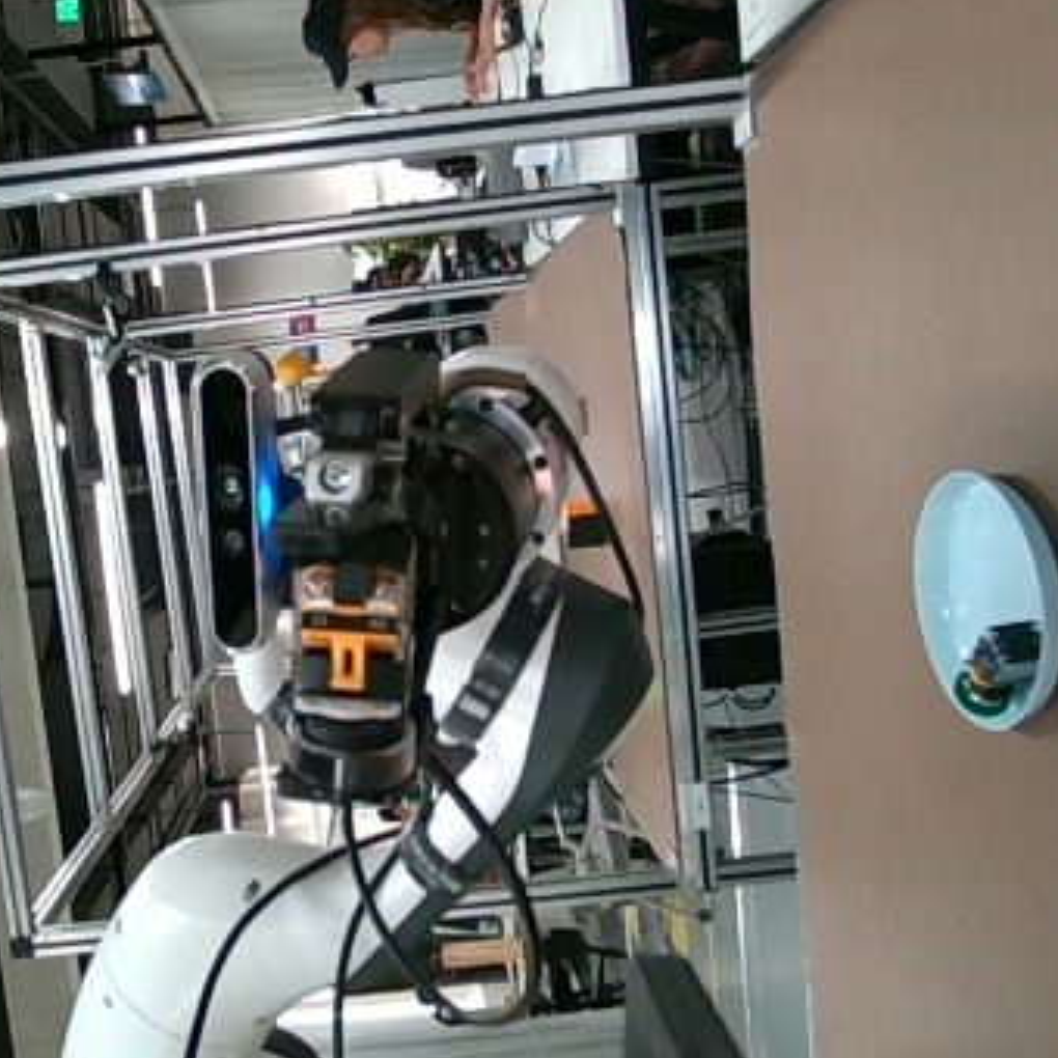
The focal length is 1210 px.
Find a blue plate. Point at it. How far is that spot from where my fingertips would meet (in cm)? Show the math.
Where the fingertips would meet: pixel (280, 978), depth ~ 16.4 cm
Blue plate: pixel (984, 558), depth ~ 84.1 cm
Ahead = object depth - fingertip depth = 84.1 - 16.4 = 67.7 cm
Right of the fingertips ~ 45.0 cm
Down from the fingertips ~ -4.7 cm
Total distance = sqrt(ahead**2 + right**2 + down**2) = sqrt(67.7**2 + 45.0**2 + (-4.7)**2) = 81.4 cm
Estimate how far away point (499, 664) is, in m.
0.53
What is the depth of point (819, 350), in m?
1.15
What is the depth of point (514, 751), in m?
0.53
